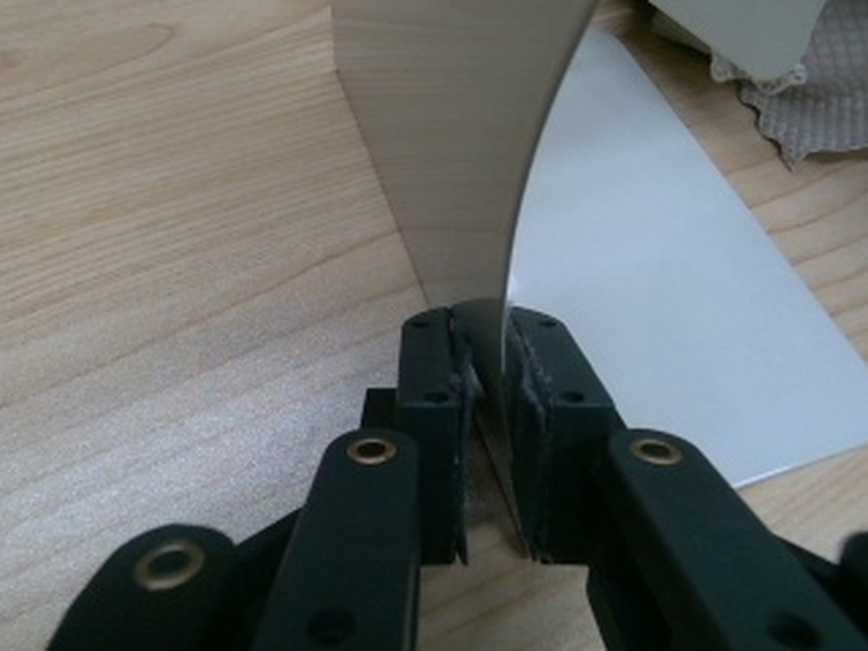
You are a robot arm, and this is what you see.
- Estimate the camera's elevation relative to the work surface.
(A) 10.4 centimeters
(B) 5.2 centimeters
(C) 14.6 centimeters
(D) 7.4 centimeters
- A
